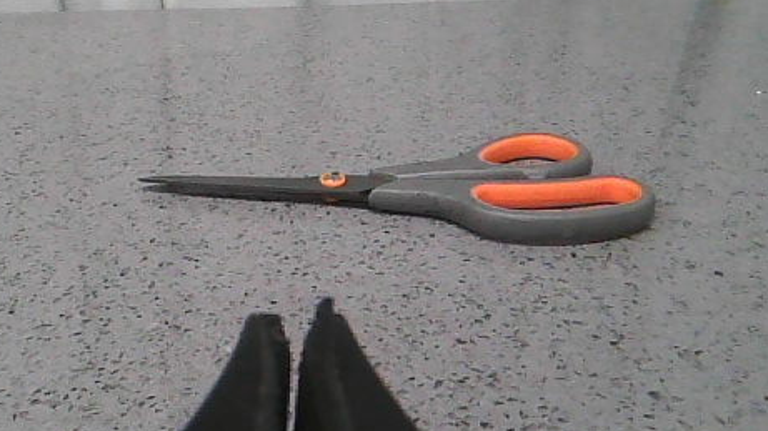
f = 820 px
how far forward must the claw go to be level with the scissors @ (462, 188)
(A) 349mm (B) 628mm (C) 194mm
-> C
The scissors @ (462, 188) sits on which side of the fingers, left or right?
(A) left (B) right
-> B
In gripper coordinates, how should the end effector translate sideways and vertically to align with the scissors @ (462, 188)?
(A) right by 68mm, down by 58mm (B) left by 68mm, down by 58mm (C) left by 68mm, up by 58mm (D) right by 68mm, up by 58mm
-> A
